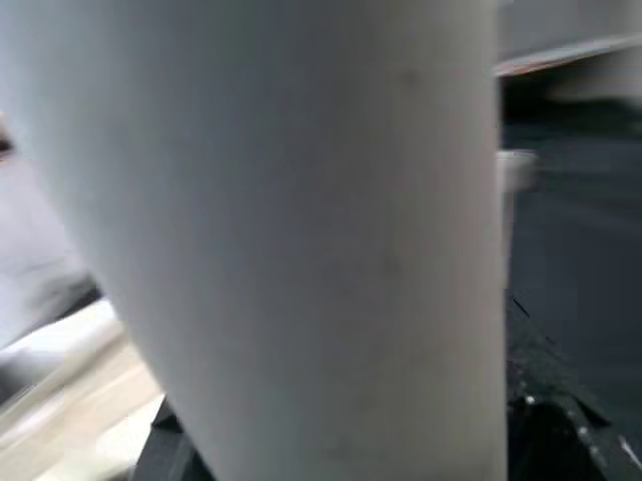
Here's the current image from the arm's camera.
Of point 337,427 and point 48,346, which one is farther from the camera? That would be point 48,346.
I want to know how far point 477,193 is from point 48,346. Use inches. Looks like 14.2 in.
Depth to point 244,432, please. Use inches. It's 2.4 in away.
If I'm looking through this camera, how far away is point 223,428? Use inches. Point 223,428 sits about 2.4 in away.
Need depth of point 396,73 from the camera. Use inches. Estimated at 1.7 in.
